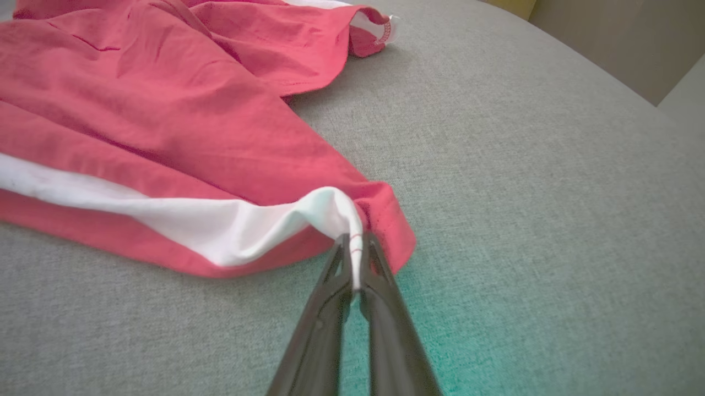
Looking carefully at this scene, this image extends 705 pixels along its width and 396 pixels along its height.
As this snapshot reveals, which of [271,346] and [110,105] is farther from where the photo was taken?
[110,105]

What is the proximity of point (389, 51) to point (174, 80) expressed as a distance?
16.3cm

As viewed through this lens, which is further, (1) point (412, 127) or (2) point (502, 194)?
(1) point (412, 127)

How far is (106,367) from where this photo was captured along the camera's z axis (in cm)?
9.7

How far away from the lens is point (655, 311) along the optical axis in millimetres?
120

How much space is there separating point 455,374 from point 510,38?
0.32 metres

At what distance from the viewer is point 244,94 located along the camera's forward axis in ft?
0.48

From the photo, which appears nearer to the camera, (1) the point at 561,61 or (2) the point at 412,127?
(2) the point at 412,127

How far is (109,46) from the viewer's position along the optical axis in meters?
0.18

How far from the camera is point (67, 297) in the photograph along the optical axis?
0.11m

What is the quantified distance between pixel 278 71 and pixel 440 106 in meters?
0.12

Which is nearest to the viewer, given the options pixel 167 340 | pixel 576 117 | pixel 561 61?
pixel 167 340

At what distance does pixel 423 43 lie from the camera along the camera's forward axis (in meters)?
0.24

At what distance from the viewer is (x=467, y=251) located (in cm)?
12.9

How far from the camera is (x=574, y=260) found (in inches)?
5.15

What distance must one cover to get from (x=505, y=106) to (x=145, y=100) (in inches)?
8.95

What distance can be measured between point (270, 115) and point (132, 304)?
0.11 meters

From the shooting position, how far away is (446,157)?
15.9cm

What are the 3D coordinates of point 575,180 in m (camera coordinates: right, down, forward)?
(0.132, -0.023, 0.158)

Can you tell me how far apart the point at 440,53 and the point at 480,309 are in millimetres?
216

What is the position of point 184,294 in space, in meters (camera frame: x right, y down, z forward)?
(-0.070, 0.031, 0.111)

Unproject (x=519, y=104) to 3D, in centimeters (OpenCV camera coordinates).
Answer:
(12.1, -8.4, 19.5)

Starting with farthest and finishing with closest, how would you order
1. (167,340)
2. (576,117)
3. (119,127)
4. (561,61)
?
1. (561,61)
2. (576,117)
3. (119,127)
4. (167,340)
